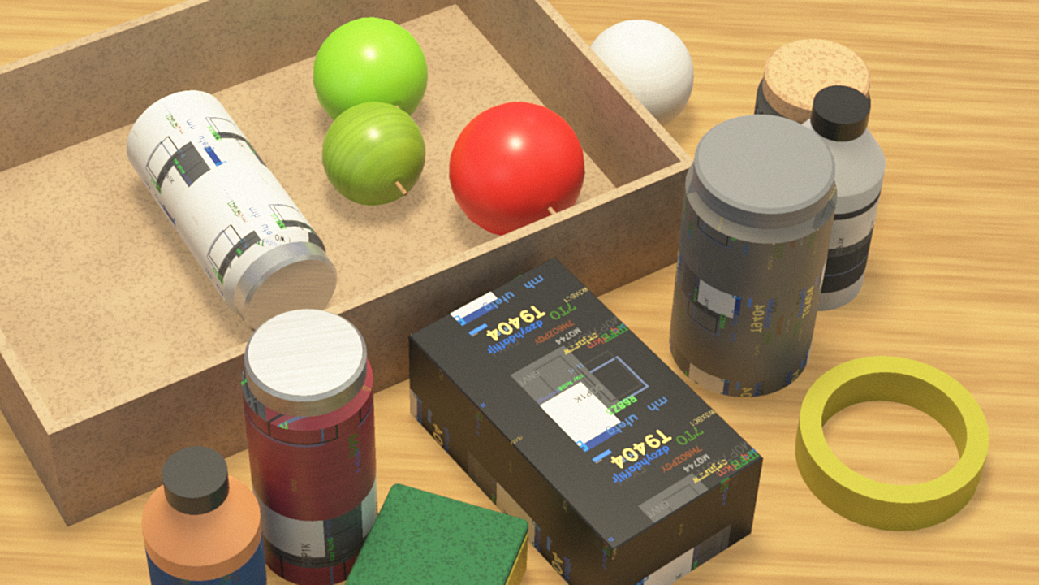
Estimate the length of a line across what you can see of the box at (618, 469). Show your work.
True span ≈ 18.0 cm
Edge pixels: (466, 305), (704, 562)
Apparent span = √((704 − 466)² + (562 − 305)²) = 350 px
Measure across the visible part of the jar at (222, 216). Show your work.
True span ≈ 6.0 cm
Edge pixels: (185, 242), (276, 180)
Apparent span = √((276 − 185)² + (242 − 180)²) = 110 px
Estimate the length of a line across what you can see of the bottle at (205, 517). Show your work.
True span ≈ 5.4 cm
Edge pixels: (142, 524), (259, 512)
Apparent span = √((259 − 142)² + (524 − 512)²) = 118 px
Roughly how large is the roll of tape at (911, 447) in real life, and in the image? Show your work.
True span ≈ 9.7 cm
Edge pixels: (798, 425), (984, 462)
Apparent span = √((984 − 798)² + (462 − 425)²) = 190 px
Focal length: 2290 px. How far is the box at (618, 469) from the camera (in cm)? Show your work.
Distance from the camera = focal length × true span ÷ apparent span = 2290 × 18.0 ÷ 350 = 117.8 cm
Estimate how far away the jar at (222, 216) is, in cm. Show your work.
Distance from the camera = focal length × true span ÷ apparent span = 2290 × 6.0 ÷ 110 = 124.9 cm
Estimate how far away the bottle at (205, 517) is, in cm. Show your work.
Distance from the camera = focal length × true span ÷ apparent span = 2290 × 5.4 ÷ 118 = 104.8 cm
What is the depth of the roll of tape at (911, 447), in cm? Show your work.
Distance from the camera = focal length × true span ÷ apparent span = 2290 × 9.7 ÷ 190 = 116.9 cm
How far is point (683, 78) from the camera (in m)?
1.341
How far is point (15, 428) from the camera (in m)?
1.200
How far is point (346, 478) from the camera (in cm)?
108.8
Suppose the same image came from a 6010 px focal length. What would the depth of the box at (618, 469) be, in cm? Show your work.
Distance from the camera = focal length × true span ÷ apparent span = 6010 × 18.0 ÷ 350 = 309.1 cm
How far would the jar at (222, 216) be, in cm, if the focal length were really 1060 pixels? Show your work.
Distance from the camera = focal length × true span ÷ apparent span = 1060 × 6.0 ÷ 110 = 57.8 cm
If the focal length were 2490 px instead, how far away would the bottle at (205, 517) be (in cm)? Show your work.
Distance from the camera = focal length × true span ÷ apparent span = 2490 × 5.4 ÷ 118 = 113.9 cm
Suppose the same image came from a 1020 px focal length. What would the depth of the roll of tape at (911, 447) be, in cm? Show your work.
Distance from the camera = focal length × true span ÷ apparent span = 1020 × 9.7 ÷ 190 = 52.1 cm
